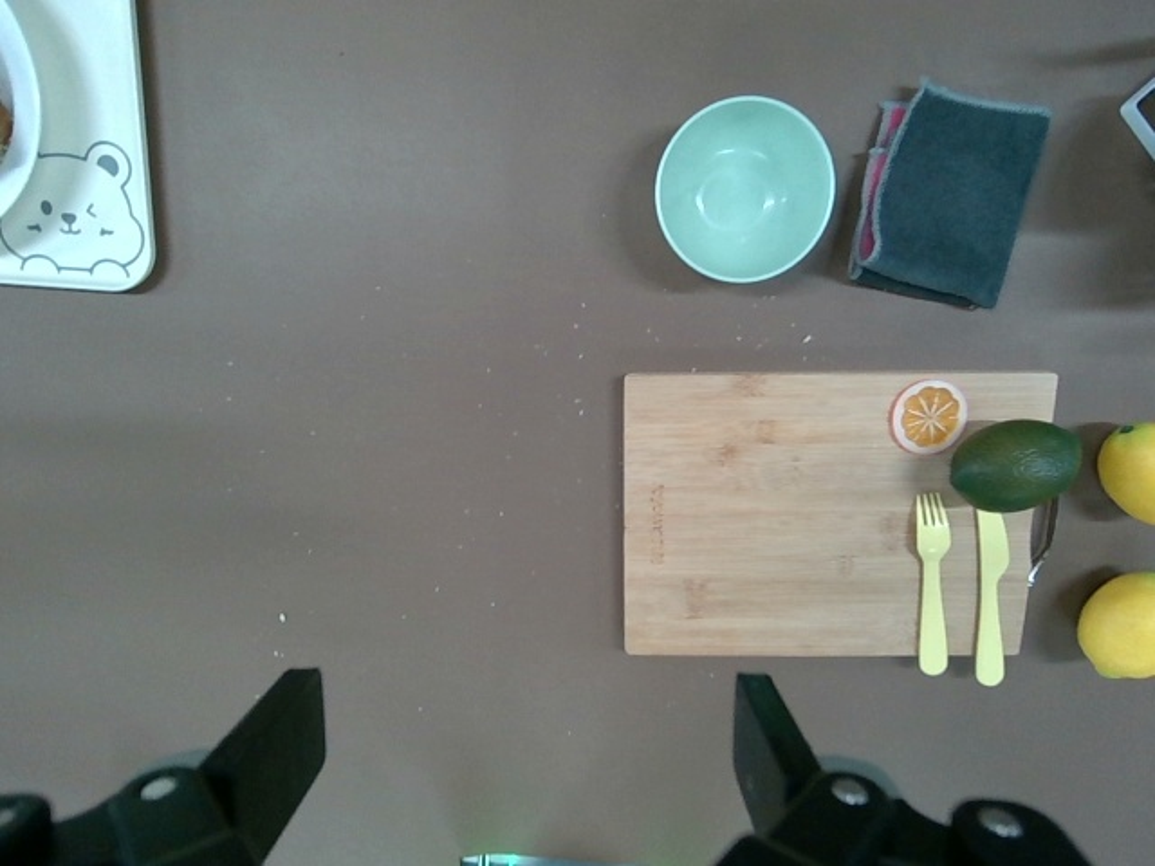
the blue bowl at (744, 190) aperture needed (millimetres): 119
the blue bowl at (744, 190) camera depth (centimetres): 50.5
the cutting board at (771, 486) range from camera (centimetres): 55.1
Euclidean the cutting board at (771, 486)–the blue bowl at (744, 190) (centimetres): 22.5
